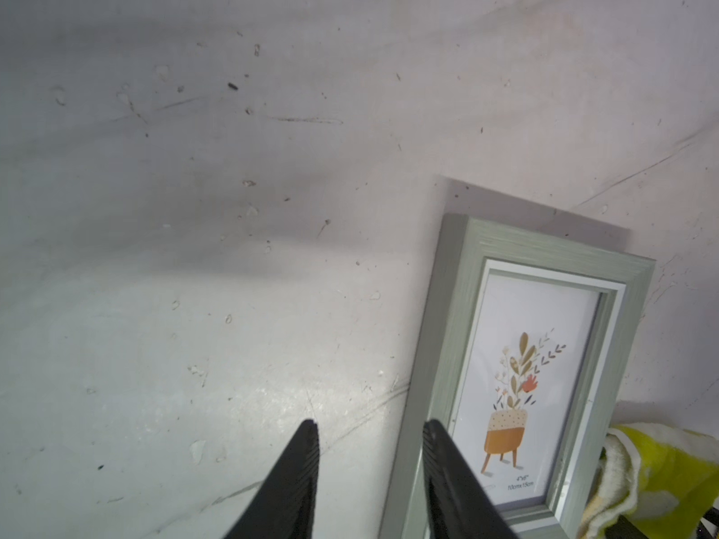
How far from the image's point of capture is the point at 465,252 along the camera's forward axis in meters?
0.142

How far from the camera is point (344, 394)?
0.159 metres

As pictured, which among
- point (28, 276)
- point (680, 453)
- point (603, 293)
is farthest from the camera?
point (680, 453)

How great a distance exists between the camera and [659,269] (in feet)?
0.658

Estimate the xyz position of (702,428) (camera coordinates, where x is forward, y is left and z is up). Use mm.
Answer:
(251, -307, -133)

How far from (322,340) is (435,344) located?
0.189 feet

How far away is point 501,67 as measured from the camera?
0.147 meters

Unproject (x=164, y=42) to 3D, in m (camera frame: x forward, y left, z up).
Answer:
(0.116, 0.072, 0.079)

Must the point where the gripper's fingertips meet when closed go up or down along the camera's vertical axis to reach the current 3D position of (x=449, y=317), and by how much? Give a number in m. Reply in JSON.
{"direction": "up", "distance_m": 0.027}

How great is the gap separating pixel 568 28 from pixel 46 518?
1.064 feet

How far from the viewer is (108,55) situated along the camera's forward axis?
113 millimetres

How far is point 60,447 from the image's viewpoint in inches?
5.18

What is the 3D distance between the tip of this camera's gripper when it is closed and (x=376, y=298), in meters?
0.068

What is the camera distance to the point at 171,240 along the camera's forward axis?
128 mm

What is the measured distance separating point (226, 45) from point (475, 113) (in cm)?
11.4

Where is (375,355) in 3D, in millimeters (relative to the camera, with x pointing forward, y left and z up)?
(159, -9, -42)

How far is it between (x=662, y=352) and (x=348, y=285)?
0.832 ft

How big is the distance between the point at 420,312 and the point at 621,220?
14.8cm

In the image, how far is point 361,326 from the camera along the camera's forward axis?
0.154 meters

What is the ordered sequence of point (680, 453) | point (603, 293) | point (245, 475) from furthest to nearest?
point (680, 453) > point (603, 293) > point (245, 475)

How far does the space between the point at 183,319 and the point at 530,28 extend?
21.1cm

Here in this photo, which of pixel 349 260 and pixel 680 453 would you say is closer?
pixel 349 260

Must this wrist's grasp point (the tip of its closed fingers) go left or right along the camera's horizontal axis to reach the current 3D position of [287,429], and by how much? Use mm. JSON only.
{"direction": "left", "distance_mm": 42}

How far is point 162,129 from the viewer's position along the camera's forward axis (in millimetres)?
120

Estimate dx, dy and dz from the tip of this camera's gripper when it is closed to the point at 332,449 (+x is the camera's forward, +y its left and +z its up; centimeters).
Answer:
(6.7, 2.0, -4.0)

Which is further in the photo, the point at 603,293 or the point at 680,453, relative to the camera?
the point at 680,453

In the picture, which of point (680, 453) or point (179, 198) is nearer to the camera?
point (179, 198)
